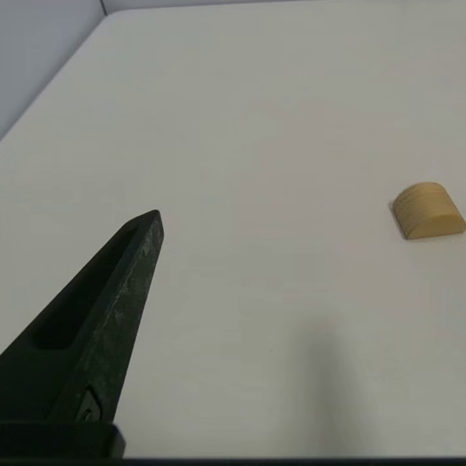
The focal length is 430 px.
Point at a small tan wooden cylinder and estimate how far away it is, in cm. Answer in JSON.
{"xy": [428, 215], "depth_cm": 23.9}
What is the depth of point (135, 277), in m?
0.099
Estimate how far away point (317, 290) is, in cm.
22.7
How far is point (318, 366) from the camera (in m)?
0.196
